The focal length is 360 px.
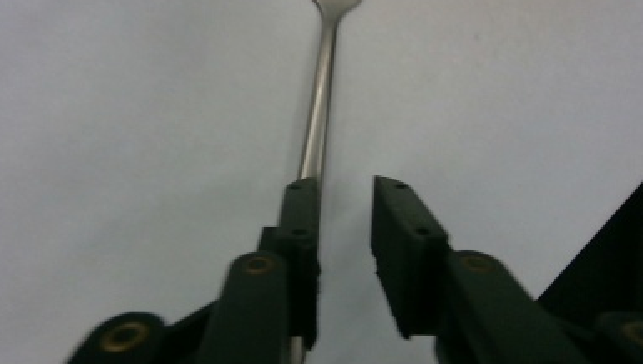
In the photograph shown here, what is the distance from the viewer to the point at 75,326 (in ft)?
0.39

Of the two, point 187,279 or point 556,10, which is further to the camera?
point 556,10

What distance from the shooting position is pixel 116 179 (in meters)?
0.12

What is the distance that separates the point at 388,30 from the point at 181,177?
0.09 meters

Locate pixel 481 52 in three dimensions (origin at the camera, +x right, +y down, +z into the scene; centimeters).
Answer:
(6.2, -5.0, 14.1)

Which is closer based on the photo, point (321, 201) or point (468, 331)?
point (468, 331)

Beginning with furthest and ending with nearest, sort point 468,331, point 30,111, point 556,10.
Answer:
point 556,10 > point 30,111 > point 468,331

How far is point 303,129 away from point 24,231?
0.329 feet

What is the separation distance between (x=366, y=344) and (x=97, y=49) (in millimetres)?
141

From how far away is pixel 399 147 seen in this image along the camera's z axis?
0.14 m

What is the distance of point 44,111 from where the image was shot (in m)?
0.12

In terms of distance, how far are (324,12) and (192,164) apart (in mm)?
73

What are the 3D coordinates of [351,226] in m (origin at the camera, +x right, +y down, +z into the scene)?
(0.011, 0.016, 0.132)

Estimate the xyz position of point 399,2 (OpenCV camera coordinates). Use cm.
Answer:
(3.0, -6.8, 13.7)

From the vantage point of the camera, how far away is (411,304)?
0.08 metres

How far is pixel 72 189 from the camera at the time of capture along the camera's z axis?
4.77 inches

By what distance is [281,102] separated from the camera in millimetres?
131

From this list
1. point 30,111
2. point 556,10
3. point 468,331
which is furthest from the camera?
point 556,10

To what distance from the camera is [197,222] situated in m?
0.13

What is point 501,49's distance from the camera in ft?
0.46

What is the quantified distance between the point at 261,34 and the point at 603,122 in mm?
139

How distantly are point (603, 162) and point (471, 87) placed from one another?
6.2 centimetres

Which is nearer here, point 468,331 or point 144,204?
point 468,331
